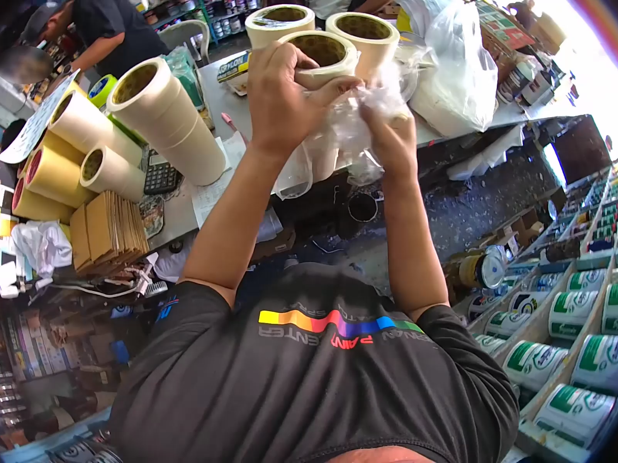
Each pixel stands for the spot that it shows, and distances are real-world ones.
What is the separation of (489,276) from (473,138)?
0.602 metres

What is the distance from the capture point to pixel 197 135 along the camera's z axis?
369 millimetres

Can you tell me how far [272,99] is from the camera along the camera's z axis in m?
0.198

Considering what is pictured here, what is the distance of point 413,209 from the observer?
0.284 m

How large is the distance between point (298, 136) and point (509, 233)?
164.2cm

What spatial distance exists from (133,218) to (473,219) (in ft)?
6.657

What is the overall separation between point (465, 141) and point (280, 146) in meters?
0.936

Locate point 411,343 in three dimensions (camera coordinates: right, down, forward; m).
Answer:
(0.116, 0.123, 0.225)

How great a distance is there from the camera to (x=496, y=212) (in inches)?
58.59

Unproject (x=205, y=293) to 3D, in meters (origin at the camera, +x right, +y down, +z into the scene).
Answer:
(-0.133, 0.079, 0.277)

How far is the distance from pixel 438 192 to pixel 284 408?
5.661ft

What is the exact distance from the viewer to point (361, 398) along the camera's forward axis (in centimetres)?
15.9

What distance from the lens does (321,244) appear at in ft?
4.755

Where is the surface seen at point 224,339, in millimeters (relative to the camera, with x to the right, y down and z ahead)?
(-81, 104, 202)

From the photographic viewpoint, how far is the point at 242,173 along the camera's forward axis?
0.259m

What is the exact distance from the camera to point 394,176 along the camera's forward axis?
268 millimetres

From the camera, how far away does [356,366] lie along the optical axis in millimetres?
200
